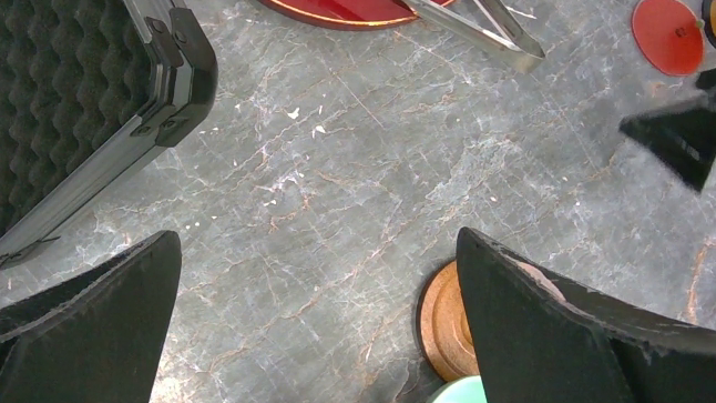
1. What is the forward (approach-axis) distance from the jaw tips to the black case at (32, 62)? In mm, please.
144 mm
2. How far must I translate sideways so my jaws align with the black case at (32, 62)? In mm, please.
161 mm to the left
